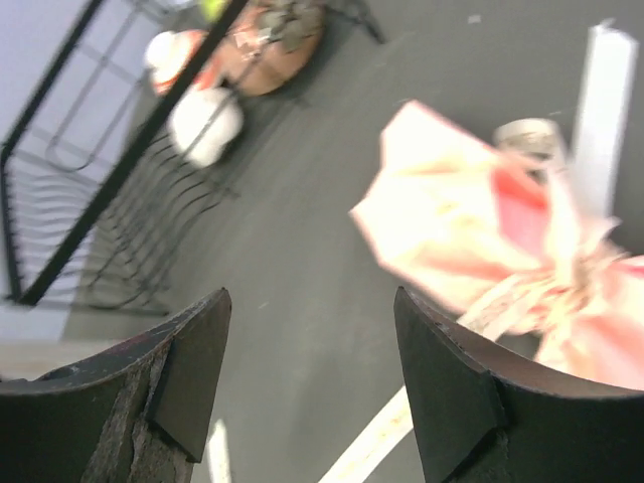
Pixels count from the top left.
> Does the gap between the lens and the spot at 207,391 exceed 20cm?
No
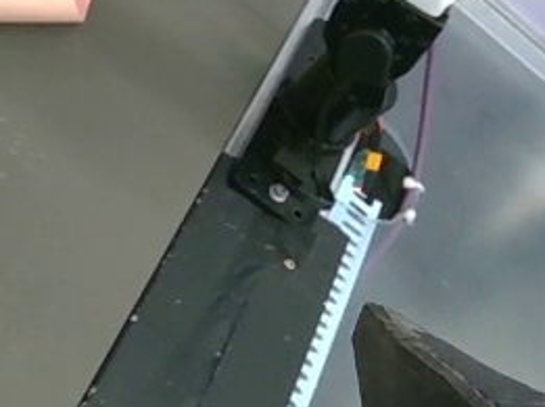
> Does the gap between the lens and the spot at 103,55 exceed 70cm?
No
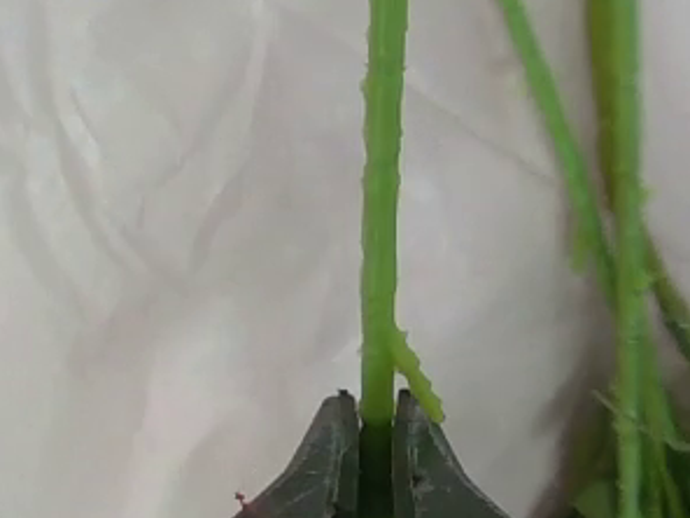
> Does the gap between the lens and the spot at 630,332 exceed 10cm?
Yes
